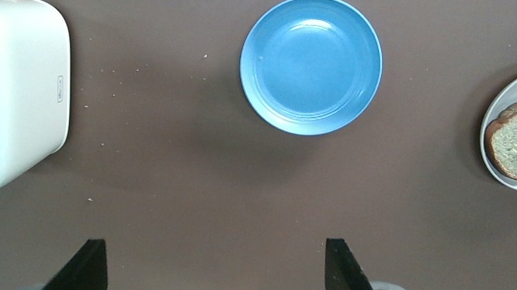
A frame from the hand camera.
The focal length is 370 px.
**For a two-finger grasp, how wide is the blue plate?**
~198 millimeters

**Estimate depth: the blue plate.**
~539 millimeters

